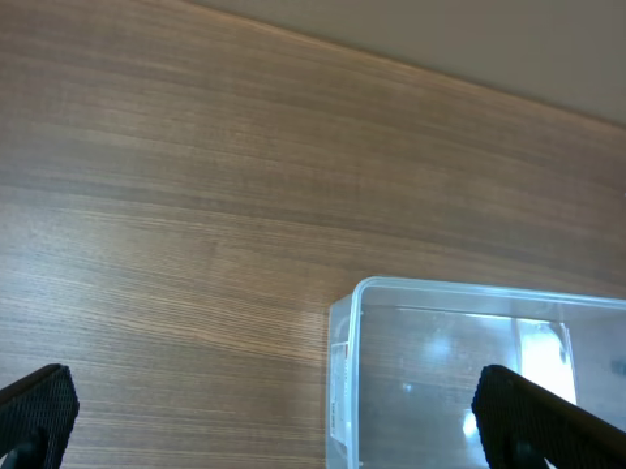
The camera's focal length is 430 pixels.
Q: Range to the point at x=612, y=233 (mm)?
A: About 564 mm.
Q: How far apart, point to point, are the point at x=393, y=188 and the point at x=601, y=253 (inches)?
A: About 11.1 in.
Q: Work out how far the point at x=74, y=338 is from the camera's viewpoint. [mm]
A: About 363 mm.
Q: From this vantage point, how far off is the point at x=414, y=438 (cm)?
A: About 42.5 cm.
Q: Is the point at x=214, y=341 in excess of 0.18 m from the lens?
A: Yes.
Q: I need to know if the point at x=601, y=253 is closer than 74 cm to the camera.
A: Yes.
